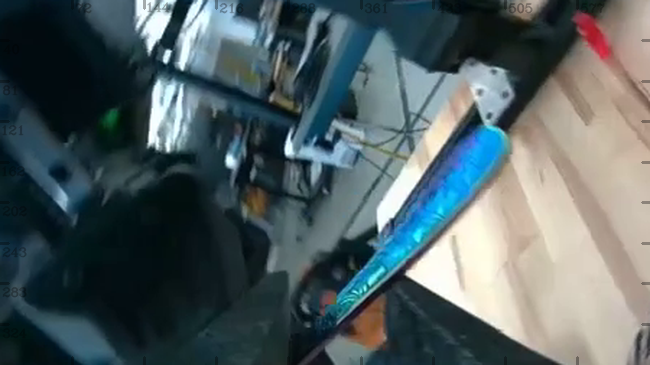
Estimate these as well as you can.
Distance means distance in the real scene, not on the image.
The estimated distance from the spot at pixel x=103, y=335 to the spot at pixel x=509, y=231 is 49 centimeters.
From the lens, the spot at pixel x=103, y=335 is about 11 centimeters away.
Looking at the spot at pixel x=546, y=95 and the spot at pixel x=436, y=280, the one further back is the spot at pixel x=436, y=280.
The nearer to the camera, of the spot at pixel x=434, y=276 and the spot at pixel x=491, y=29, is the spot at pixel x=491, y=29.
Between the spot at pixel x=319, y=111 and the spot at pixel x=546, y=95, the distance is 65 centimeters.
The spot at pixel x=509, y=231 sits 52 centimeters from the camera.
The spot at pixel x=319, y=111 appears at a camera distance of 112 centimeters.
